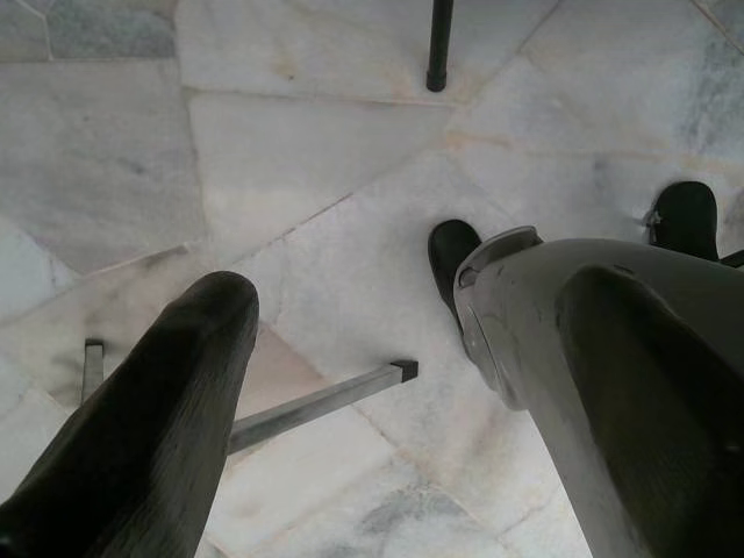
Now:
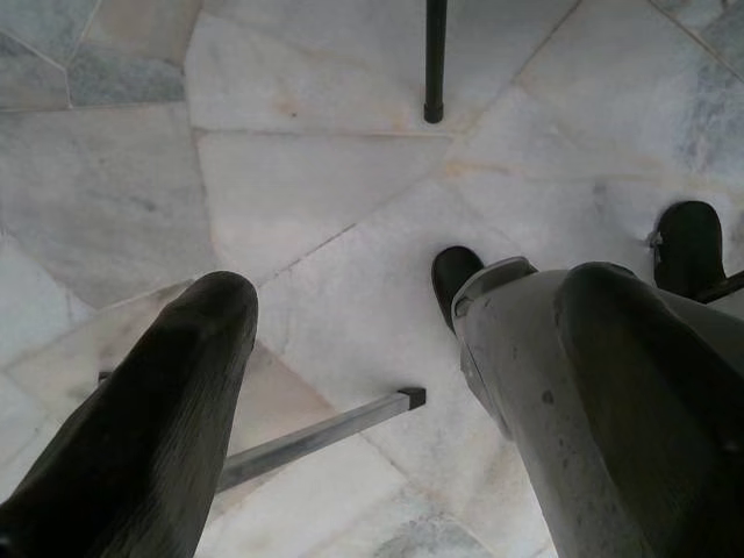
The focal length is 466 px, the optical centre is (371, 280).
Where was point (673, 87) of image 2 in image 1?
[679, 64]
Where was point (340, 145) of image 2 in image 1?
[338, 111]
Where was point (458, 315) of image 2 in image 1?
[463, 285]
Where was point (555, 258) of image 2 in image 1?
[553, 233]
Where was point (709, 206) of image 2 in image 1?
[707, 187]
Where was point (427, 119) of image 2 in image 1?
[429, 87]
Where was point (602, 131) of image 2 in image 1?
[606, 107]
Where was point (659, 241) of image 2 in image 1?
[657, 220]
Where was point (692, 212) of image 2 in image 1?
[689, 192]
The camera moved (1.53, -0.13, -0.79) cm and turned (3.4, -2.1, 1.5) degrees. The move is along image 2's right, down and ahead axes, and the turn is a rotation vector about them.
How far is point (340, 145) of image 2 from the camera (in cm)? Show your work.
In image 1: (338, 111)
Lens distortion: small
Corrected for the turn = (338, 111) rotated by (-3.4, 2.1, -1.5) degrees = (352, 143)
Parallax in x = 352 - 340 = 12 px
Pixels from centre = 352 - 371 = -19 px
Depth = (focal length * move right - pixels from centre * move ahead) / parallax = (466 * 1.53 - (-19) * (-0.79)) / 12 = (712.98 - 15.01) / 12 = 697.97 / 12 = 58.2 cm
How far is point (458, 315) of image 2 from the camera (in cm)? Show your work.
In image 1: (463, 285)
Lens distortion: small
Corrected for the turn = (463, 285) rotated by (-3.4, 2.1, -1.5) degrees = (482, 310)
Parallax in x = 482 - 458 = 24 px
Pixels from centre = 482 - 371 = 111 px
Depth = (focal length * move right - pixels from centre * move ahead) / parallax = (466 * 1.53 - 111 * (-0.79)) / 24 = (712.98 - (-87.69)) / 24 = 800.67 / 24 = 33.4 cm
